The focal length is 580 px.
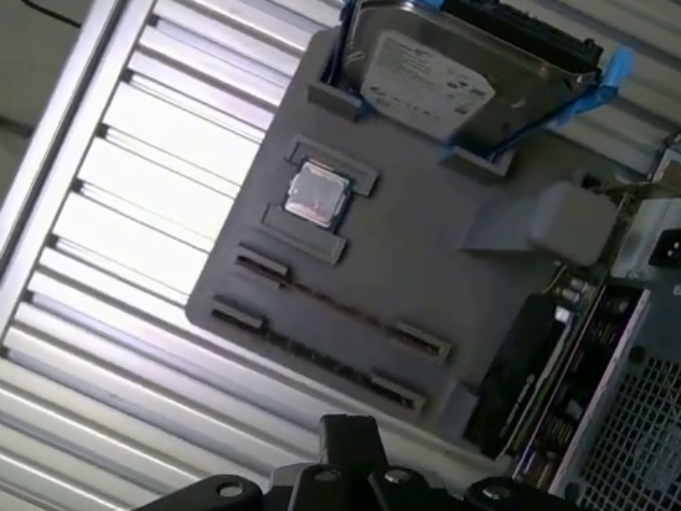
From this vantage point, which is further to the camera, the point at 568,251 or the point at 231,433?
the point at 231,433

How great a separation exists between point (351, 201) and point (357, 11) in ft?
0.452

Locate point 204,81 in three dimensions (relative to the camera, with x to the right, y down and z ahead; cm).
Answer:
(-8.8, -11.2, 37.0)

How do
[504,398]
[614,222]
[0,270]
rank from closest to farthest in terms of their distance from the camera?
[614,222]
[504,398]
[0,270]

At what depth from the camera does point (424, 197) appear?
1.219ft

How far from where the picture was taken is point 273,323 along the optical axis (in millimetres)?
365

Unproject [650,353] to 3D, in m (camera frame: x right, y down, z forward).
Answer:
(0.160, 0.051, 0.307)

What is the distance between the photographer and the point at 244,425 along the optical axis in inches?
14.75

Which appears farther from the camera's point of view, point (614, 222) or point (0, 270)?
point (0, 270)

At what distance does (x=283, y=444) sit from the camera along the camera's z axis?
1.235ft

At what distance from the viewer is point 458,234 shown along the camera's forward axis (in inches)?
14.71

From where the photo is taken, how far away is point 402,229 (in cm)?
37.1

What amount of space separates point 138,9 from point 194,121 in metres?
0.080

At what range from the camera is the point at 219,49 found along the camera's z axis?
370 millimetres

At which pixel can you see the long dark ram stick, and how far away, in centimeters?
(328, 361), 36.7 centimeters

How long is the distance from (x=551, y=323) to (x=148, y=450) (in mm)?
259

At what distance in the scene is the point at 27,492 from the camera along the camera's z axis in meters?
0.366

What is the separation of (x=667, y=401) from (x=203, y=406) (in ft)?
0.859
